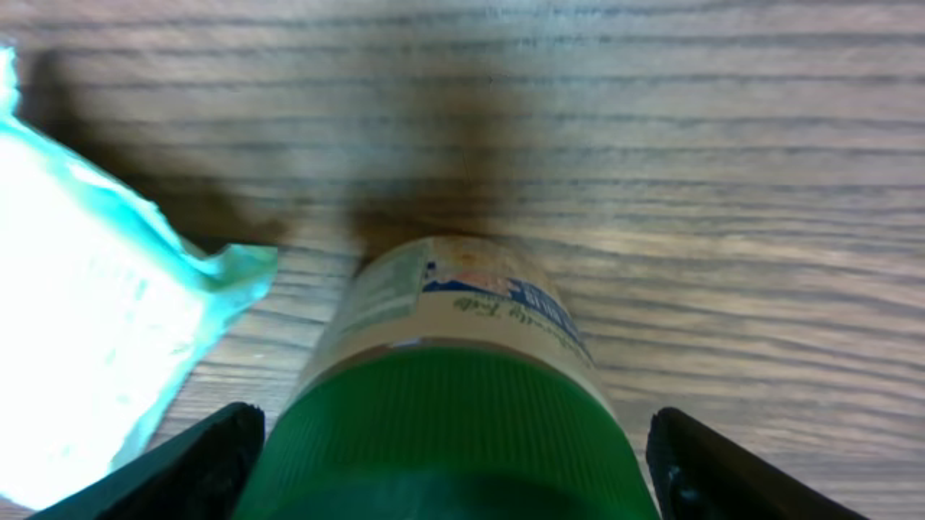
1. Coming at the teal packet located at x=123, y=302 from the same side as the green-lidded jar located at x=448, y=423: is that the left or right in the camera image?
Options: right | left
right
2. Which is horizontally closer to the image's right edge, the green-lidded jar located at x=448, y=423 or the teal packet located at x=123, y=302?
Options: the green-lidded jar | the teal packet
the green-lidded jar
3. For an observer way out past the green-lidded jar located at x=448, y=423 and the teal packet located at x=123, y=302, facing the camera, which would be the foreground object, the green-lidded jar located at x=448, y=423 or the teal packet located at x=123, y=302?
Options: the green-lidded jar | the teal packet
the teal packet
